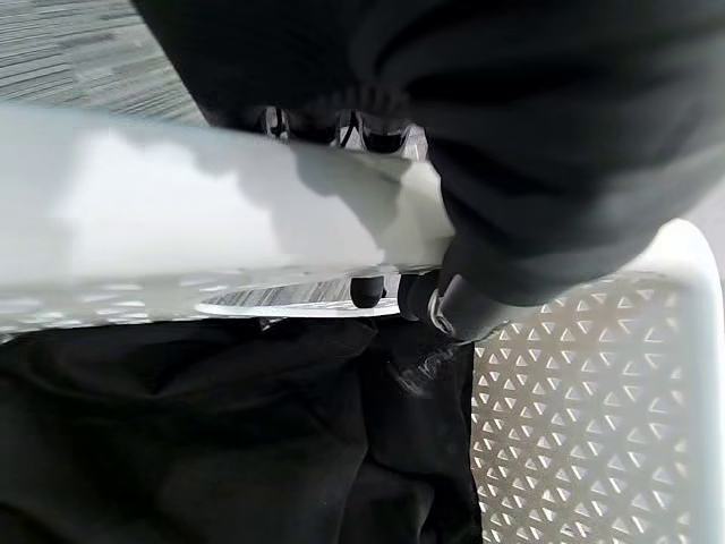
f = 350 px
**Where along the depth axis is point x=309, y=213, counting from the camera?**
About 8 centimeters from the camera.

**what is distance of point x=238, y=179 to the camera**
Maybe 7 centimeters.

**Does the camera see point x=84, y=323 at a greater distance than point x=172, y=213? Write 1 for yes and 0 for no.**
1

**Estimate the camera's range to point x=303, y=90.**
Depth: 6 centimeters.

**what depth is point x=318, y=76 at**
6 centimeters, roughly.

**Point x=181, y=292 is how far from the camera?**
Looks like 8 centimeters.

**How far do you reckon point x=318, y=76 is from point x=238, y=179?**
I'd say 2 centimeters.

